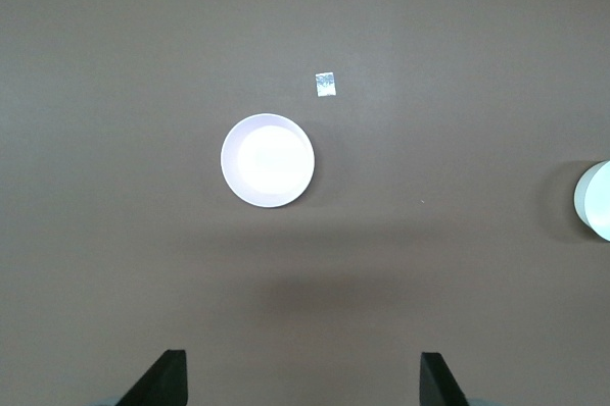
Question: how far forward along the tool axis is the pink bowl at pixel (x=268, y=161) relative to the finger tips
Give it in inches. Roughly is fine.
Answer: 15

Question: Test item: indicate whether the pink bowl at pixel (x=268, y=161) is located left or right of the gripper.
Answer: left

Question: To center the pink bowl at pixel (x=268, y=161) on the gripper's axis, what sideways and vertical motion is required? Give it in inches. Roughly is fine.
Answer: left: 3 / up: 4

